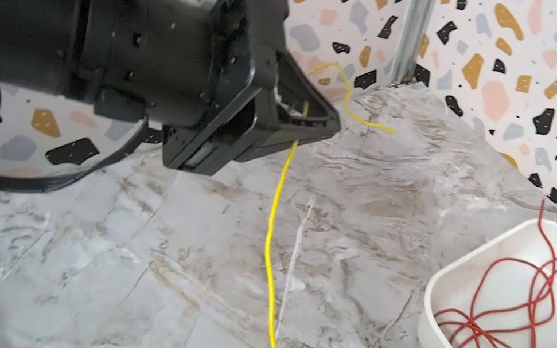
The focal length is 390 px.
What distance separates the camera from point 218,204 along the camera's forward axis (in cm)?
50.7

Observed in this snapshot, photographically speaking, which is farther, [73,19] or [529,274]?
[529,274]

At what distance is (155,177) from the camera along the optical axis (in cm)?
53.4

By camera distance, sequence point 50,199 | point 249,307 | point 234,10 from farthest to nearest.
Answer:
point 50,199, point 249,307, point 234,10

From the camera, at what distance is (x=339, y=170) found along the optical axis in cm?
55.9

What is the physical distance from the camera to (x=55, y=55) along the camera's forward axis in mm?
171

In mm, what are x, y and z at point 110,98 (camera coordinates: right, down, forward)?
(-69, -29, 187)

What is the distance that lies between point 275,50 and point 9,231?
0.41 metres

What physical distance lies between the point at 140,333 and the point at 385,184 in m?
0.35

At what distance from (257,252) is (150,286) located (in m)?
0.11

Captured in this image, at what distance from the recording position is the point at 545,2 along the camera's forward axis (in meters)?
0.51

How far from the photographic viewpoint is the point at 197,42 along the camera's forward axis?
0.20 metres

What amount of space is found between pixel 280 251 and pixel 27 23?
0.34 metres

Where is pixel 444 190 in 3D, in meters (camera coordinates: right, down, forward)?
(0.248, 0.022, 0.542)

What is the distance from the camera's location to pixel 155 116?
0.668 feet

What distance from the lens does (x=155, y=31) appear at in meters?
0.19

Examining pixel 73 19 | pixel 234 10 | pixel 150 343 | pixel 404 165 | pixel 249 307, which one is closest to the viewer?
pixel 73 19

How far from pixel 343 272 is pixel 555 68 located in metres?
0.42

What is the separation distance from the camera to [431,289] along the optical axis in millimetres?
354

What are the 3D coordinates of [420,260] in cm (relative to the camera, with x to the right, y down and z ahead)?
(17.9, 10.2, 45.5)

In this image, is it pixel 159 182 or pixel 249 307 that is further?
pixel 159 182

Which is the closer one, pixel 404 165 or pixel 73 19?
pixel 73 19

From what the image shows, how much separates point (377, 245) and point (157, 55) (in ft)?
1.17
